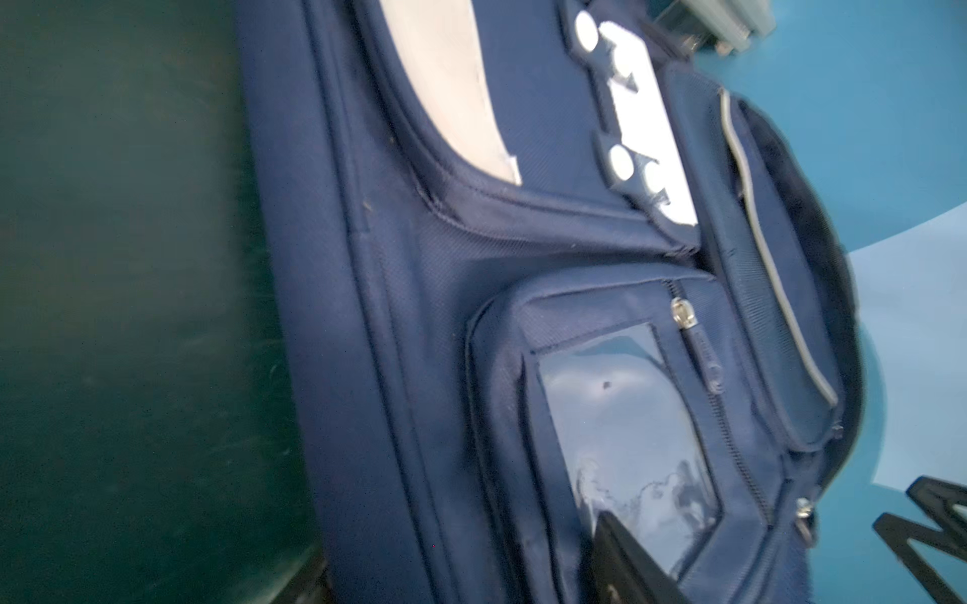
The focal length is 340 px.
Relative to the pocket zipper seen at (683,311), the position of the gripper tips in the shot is lower.
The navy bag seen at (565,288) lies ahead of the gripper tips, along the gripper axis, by 0.030 m.
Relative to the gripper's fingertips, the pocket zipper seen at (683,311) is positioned 0.086 m to the right, 0.023 m up and 0.065 m forward.
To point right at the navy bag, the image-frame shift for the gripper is up.
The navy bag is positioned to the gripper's right.
